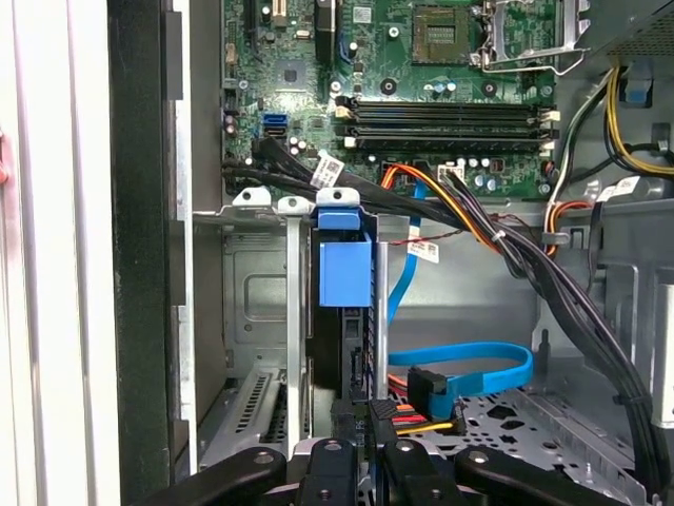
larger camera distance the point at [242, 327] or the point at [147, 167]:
the point at [242, 327]
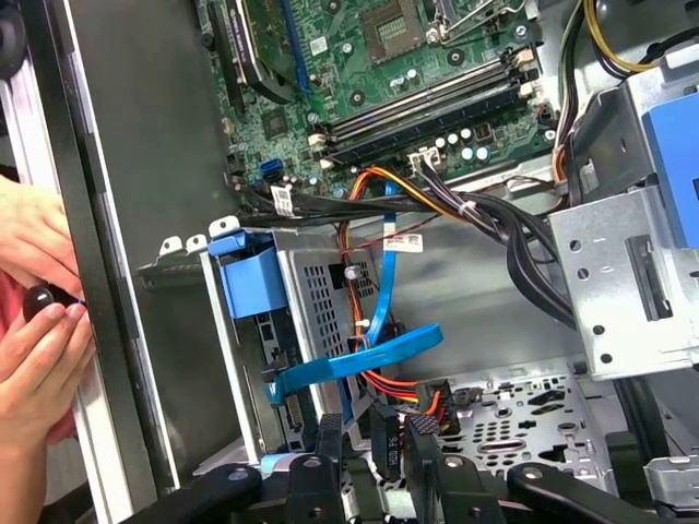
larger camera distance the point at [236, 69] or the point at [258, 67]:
the point at [236, 69]
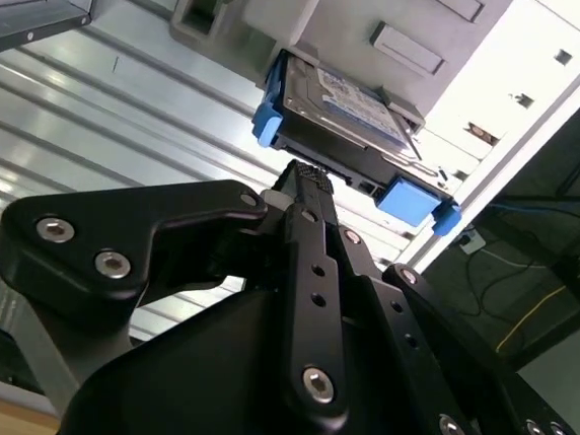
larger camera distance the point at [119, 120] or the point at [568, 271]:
the point at [568, 271]
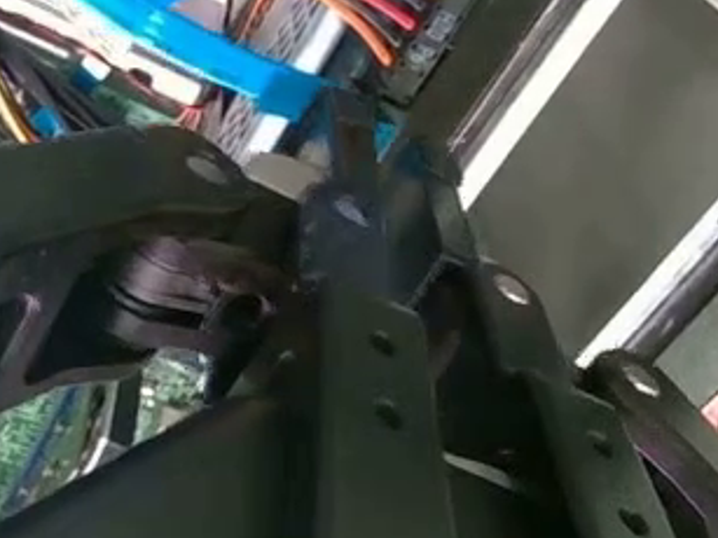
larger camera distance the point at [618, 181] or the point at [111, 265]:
the point at [618, 181]
